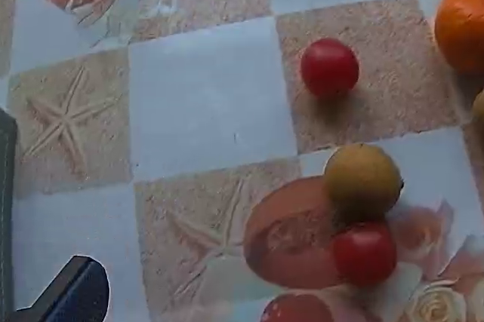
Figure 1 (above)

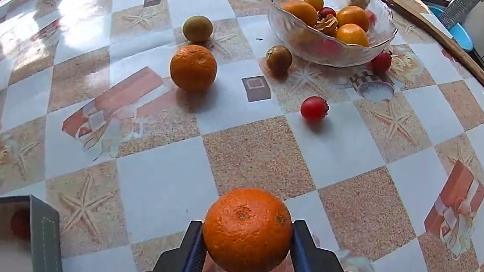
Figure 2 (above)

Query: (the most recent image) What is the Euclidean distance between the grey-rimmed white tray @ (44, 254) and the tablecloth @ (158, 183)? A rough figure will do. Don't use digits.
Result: Four inches
